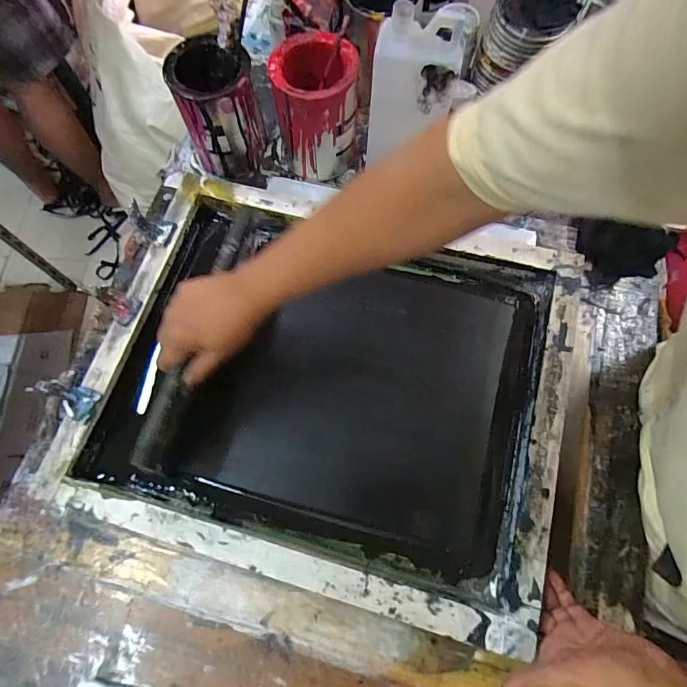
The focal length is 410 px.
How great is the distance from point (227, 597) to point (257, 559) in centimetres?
8.2

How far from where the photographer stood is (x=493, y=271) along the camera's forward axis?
555 mm

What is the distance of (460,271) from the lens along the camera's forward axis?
0.56m

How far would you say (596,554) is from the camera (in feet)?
1.57

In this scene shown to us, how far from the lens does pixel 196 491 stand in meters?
0.49

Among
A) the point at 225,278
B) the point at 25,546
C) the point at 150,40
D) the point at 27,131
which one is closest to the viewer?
the point at 225,278

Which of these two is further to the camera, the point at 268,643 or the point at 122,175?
the point at 122,175

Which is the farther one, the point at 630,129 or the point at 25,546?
the point at 25,546

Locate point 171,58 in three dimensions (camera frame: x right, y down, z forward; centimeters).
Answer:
(-21.1, -35.0, 50.8)

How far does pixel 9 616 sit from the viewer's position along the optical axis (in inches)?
18.34

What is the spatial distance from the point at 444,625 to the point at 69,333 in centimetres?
155.7

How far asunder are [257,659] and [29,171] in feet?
5.99

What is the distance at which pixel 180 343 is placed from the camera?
42.7cm

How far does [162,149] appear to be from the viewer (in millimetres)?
1100

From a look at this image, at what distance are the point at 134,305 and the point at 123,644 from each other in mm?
386

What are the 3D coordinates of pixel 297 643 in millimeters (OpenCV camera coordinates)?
(-51, 328, 451)

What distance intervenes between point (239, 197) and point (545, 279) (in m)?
0.43

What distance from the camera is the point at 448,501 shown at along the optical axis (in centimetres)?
49.6

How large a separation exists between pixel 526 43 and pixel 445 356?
1.391 feet

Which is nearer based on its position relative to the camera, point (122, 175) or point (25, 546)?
point (25, 546)

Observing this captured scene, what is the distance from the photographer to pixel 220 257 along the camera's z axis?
484 millimetres

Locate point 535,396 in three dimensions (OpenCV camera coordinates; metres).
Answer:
(0.224, 0.061, 0.482)

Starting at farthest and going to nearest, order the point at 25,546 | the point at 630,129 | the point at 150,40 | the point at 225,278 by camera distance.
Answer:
the point at 150,40 → the point at 25,546 → the point at 225,278 → the point at 630,129
